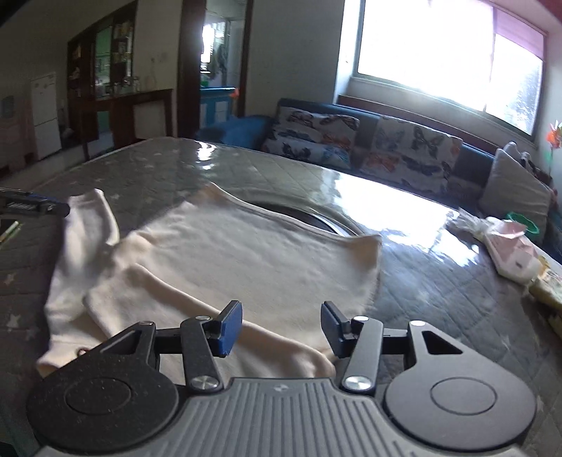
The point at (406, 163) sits 149 centimeters from the camera.
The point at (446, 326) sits 23 centimeters from the camera.
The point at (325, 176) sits 53 centimeters from the camera.
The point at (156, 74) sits 214 centimeters from the camera.
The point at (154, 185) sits 43 centimeters from the camera.
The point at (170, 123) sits 239 centimeters from the camera.
